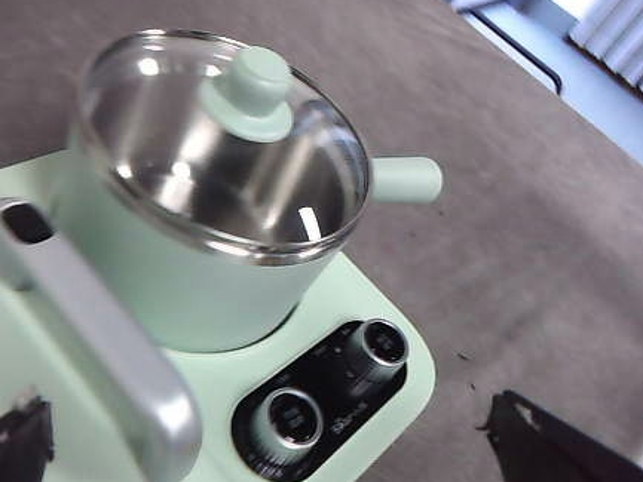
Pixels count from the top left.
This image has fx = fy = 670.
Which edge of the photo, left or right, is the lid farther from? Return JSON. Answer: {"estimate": "right"}
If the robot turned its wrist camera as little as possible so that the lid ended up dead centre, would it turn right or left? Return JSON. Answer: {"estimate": "left"}
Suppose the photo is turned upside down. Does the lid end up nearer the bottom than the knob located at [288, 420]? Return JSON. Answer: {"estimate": "yes"}
